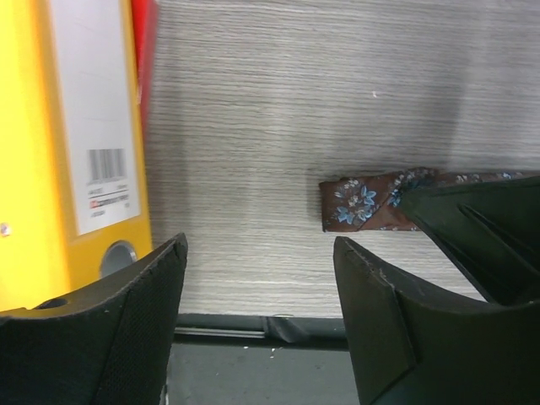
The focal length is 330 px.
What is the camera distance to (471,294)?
26.9cm

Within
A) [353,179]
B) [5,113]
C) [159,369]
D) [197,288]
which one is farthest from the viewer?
[197,288]

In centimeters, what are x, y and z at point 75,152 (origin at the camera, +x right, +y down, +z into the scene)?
(-8.7, -2.3, 14.7)

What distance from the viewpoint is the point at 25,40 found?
0.421 ft

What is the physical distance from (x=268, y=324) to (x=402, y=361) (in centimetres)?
20.2

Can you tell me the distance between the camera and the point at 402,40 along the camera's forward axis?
226mm

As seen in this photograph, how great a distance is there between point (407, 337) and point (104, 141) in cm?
15.8

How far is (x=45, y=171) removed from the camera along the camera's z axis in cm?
13.7

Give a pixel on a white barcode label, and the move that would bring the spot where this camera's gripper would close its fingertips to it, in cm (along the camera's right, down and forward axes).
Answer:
(84, 126), offset (-8.3, -5.4, 0.3)

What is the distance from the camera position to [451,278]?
0.27m

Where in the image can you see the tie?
(359, 202)

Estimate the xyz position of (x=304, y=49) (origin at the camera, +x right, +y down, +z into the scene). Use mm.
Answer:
(23, -105, 224)

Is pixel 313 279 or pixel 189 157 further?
pixel 313 279

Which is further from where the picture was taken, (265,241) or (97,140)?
(265,241)

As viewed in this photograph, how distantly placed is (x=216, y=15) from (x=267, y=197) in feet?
0.42

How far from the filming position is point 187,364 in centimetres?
26.6

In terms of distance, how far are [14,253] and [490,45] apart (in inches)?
12.27

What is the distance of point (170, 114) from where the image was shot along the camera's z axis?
0.23 metres

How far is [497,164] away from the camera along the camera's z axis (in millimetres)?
248
